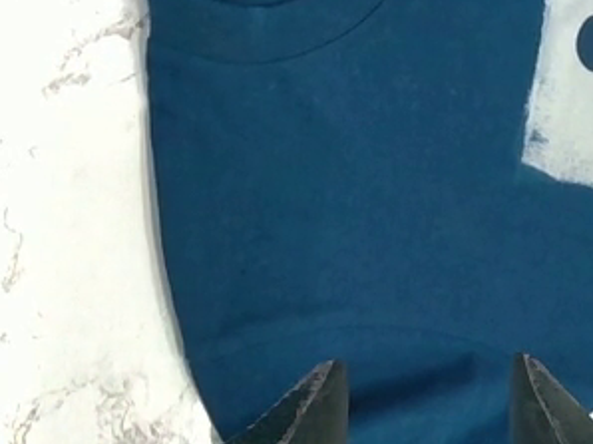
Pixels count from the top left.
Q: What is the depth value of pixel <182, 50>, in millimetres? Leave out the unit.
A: 314
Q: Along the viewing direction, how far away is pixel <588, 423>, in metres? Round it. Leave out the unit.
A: 0.10
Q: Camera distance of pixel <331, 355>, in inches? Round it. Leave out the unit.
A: 13
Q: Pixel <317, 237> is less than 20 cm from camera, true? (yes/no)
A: no
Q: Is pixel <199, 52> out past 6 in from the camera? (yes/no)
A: yes
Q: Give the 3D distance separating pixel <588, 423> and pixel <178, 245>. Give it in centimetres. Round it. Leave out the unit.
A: 23
